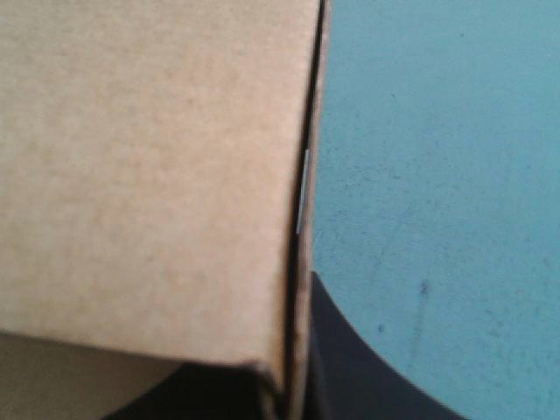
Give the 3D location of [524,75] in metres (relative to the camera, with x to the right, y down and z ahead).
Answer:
(0.193, -0.089, 0.343)

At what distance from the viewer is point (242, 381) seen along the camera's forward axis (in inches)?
2.75

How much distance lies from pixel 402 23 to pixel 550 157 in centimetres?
15.6

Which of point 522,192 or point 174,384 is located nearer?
point 174,384

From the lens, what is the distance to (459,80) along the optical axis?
339 mm

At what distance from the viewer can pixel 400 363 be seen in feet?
0.821

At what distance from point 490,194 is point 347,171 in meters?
0.098

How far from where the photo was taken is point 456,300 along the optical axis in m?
0.267

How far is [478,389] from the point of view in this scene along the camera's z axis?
24.6 cm

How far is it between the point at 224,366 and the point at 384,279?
8.33 inches

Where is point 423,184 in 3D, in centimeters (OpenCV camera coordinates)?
(10.0, -0.4, 30.0)

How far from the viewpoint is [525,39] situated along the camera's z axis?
359 millimetres

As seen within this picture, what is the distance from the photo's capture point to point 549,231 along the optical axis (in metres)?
0.288

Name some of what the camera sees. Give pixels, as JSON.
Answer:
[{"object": "board", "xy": [150, 175]}]

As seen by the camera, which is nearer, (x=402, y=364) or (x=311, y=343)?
(x=311, y=343)

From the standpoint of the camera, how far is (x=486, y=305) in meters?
0.266
